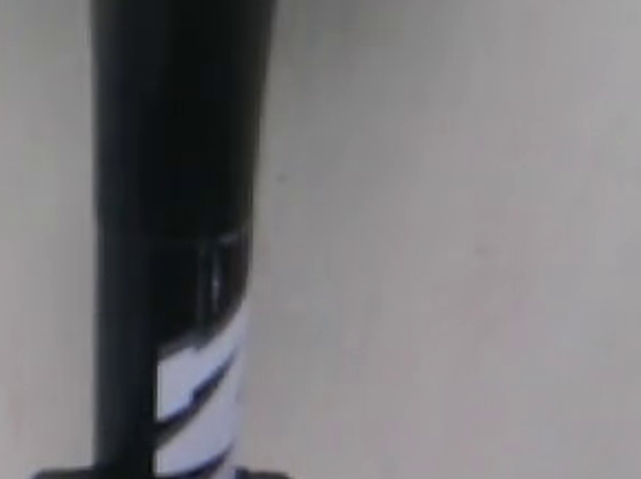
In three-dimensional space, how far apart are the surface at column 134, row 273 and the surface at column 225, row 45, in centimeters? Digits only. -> 2.0
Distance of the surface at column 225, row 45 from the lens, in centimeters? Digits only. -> 7.9
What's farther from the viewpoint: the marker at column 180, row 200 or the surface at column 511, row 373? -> surface at column 511, row 373
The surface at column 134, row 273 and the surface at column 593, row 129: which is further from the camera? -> surface at column 593, row 129
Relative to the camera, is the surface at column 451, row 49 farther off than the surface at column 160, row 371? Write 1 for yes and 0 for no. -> 1
